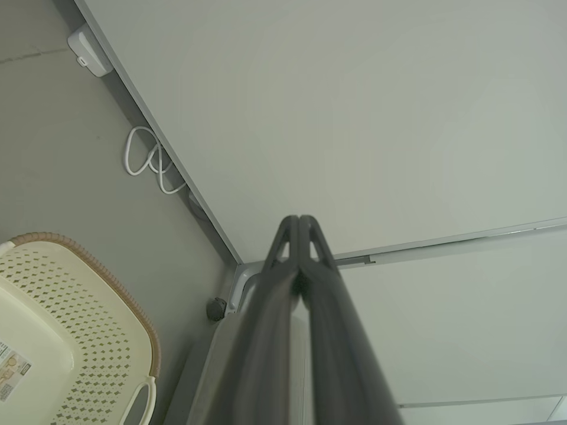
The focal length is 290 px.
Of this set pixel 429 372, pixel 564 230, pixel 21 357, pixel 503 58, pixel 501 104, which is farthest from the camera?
pixel 429 372

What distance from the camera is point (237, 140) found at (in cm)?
71.4

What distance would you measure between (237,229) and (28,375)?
21.90 inches

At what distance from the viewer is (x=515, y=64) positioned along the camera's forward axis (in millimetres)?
516

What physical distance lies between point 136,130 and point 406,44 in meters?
0.662

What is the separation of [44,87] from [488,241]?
1.125 meters

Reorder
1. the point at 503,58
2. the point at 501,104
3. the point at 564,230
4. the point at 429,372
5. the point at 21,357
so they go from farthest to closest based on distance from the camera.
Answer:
1. the point at 429,372
2. the point at 564,230
3. the point at 501,104
4. the point at 503,58
5. the point at 21,357

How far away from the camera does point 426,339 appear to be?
1.114m

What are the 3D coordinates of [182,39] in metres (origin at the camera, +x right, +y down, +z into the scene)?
(-0.205, -0.352, 0.588)

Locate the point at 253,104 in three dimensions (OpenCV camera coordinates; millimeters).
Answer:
(-66, -243, 651)

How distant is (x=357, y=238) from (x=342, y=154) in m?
0.290

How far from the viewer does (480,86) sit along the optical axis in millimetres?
552

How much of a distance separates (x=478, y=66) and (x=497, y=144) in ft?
0.643

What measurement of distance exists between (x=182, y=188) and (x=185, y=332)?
1.333 ft

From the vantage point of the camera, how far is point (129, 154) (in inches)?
28.30

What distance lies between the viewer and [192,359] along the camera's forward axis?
2.293 feet

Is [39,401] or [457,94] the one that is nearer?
[39,401]

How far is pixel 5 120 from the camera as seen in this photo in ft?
1.570

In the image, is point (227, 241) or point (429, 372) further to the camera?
point (429, 372)

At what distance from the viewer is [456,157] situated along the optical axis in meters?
0.655

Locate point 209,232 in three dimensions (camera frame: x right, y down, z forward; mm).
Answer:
(-241, 66, 988)

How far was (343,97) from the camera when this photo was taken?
24.03 inches

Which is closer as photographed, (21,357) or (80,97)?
(21,357)
